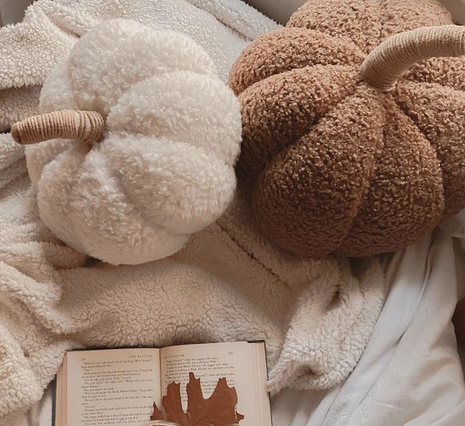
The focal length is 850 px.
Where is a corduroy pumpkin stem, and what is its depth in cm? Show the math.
Position in the image: (60, 127)
Edge pixels: (11, 130), (104, 124)
Apparent size = √((104 − 11)² + (130 − 124)²) = 93 px
True size ≈ 10.5 cm
Distance from the camera = focal length × true size ÷ apparent size = 850 × 10.5 ÷ 93 = 96.0 cm
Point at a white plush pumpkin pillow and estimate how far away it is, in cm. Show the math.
Position in the image: (138, 144)
Edge pixels: (115, 264), (158, 31)
Apparent size = √((158 − 115)² + (264 − 31)²) = 237 px
True size ≈ 28.0 cm
Distance from the camera = focal length × true size ÷ apparent size = 850 × 28.0 ÷ 237 = 100.4 cm
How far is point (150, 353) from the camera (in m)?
1.133
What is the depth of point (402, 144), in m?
1.028
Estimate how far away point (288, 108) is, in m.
1.033
